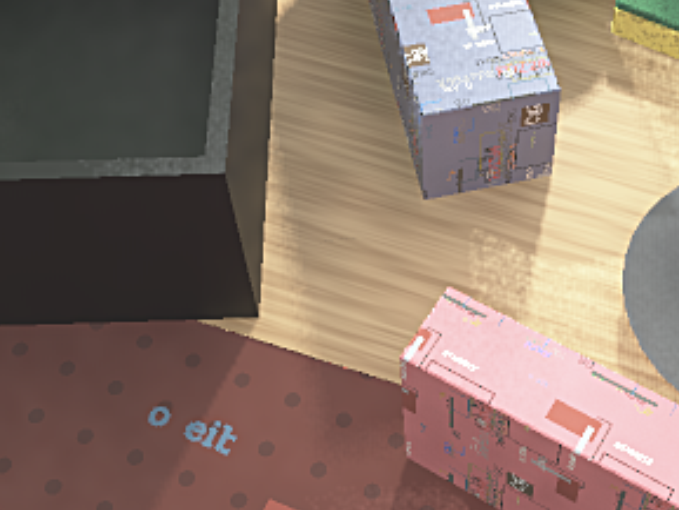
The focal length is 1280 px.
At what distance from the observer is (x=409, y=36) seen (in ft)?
2.081

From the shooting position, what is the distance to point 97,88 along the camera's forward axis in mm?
719

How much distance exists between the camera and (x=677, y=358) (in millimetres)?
594

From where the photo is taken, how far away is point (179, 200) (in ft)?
1.813

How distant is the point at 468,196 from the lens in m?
0.666

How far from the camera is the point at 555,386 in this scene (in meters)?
0.497

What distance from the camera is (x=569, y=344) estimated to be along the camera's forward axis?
61.5 centimetres
